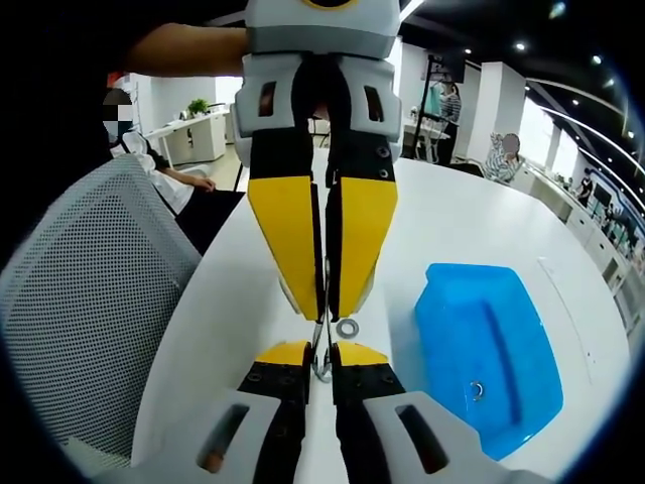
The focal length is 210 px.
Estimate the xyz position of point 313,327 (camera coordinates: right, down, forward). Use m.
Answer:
(-0.009, 0.069, 0.173)

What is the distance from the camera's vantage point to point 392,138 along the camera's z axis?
0.246 feet

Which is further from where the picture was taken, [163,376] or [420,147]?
[420,147]

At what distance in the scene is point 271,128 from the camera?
6.8cm

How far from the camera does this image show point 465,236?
0.296 meters

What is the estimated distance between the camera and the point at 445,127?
5.549 feet

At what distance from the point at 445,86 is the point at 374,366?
2.085 metres

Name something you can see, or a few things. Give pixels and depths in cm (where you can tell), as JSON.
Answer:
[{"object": "grey mesh chair", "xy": [90, 293]}, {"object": "container", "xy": [484, 348], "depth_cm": 14.7}]

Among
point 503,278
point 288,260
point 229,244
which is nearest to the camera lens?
point 288,260

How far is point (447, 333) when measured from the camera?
12.2cm

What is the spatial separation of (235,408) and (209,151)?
11.583ft

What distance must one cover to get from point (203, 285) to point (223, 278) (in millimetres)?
24

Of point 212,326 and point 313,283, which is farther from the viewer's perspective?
point 212,326

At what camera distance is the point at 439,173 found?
0.534m

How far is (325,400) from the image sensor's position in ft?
0.406

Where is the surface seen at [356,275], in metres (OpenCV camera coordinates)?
(0.010, 0.009, 0.065)

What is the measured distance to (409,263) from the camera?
24.0 centimetres

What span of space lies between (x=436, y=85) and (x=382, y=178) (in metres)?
1.965
